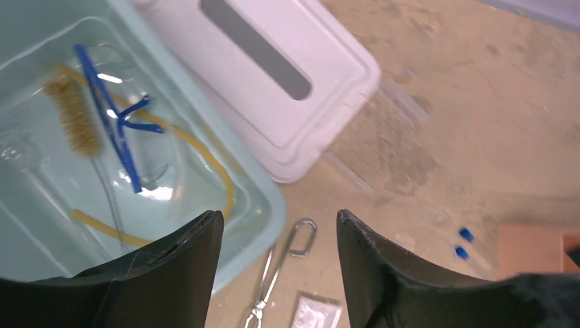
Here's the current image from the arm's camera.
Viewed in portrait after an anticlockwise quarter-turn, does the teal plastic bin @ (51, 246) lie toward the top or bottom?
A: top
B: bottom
B
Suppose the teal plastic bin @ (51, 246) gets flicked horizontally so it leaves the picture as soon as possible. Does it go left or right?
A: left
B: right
A
